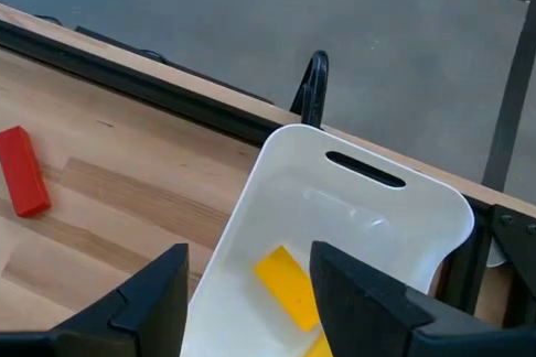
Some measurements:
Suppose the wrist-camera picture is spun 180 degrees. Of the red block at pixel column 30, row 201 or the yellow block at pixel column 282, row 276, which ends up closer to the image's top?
The yellow block

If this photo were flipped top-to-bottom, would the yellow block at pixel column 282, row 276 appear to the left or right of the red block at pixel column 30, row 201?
Right

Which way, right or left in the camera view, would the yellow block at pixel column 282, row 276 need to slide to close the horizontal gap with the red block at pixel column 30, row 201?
Left

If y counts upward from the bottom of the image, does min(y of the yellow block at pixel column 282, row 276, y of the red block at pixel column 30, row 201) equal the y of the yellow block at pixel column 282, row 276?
Yes

